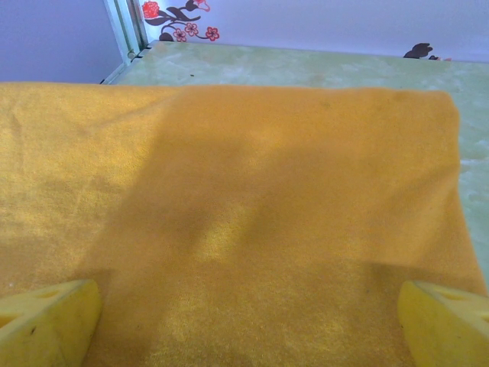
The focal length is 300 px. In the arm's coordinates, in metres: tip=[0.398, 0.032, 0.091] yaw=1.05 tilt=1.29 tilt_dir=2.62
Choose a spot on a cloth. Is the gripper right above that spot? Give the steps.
Cloth: at (229, 214)
Spot straight below the gripper: (248, 285)
Gap right in the image ≈ -0.008 m
Gap up in the image ≈ 0.026 m
Image right, in the arm's axes = (cos(yaw), sin(yaw)) = (cos(1.05), sin(1.05)) = (0.498, 0.867)
Image up, in the arm's axes = (-sin(yaw), cos(yaw)) = (-0.867, 0.498)
Move = gap right × image right + gap up × image up = -0.008 × (0.498, 0.867) + 0.026 × (-0.867, 0.498) = (-0.027, 0.006) m
Goal = tip + move = (0.398, 0.032) + (-0.027, 0.006) = (0.371, 0.038) m
Length of the move = √((-0.027)² + 0.006²) = 0.028 m
Lined up (within 0.02 m)? 0.028 ≥ 0.02, so no
